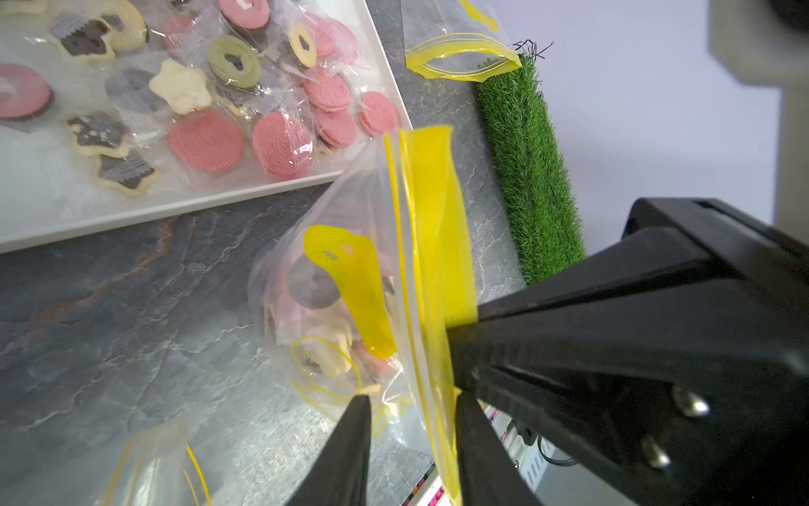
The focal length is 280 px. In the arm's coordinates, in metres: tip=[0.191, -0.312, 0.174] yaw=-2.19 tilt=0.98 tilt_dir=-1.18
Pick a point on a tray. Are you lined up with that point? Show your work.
Tray: pixel (175, 209)
Spot straight below the gripper: (278, 376)
Gap right in the image ~ -0.079 m
Gap up in the image ~ 0.099 m
Image right, in the arm's axes = (cos(yaw), sin(yaw)) = (cos(-2.19), sin(-2.19)) = (-0.580, -0.814)
Image up, in the arm's axes = (-sin(yaw), cos(yaw)) = (0.814, -0.580)
Move = gap right * image right + gap up * image up = -0.079 * (-0.580, -0.814) + 0.099 * (0.814, -0.580) = (0.126, 0.007) m
New position = tip + move = (0.191, -0.312) + (0.126, 0.007) = (0.317, -0.305) m
Distance to move = sqrt(0.126**2 + 0.007**2) = 0.126 m
Lined up (within 0.02 m)? 0.126 >= 0.02, so no
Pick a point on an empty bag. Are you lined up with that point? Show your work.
Empty bag: pixel (460, 66)
Spot straight below the gripper: (278, 376)
Gap right in the image ~ 0.177 m
Gap up in the image ~ 0.360 m
Image right, in the arm's axes = (cos(yaw), sin(yaw)) = (cos(-2.19), sin(-2.19)) = (-0.580, -0.814)
Image up, in the arm's axes = (-sin(yaw), cos(yaw)) = (0.814, -0.580)
Move = gap right * image right + gap up * image up = 0.177 * (-0.580, -0.814) + 0.360 * (0.814, -0.580) = (0.190, -0.353) m
New position = tip + move = (0.191, -0.312) + (0.190, -0.353) = (0.381, -0.665) m
Distance to move = sqrt(0.190**2 + (-0.353)**2) = 0.401 m
Lined up (within 0.02 m)? 0.401 >= 0.02, so no
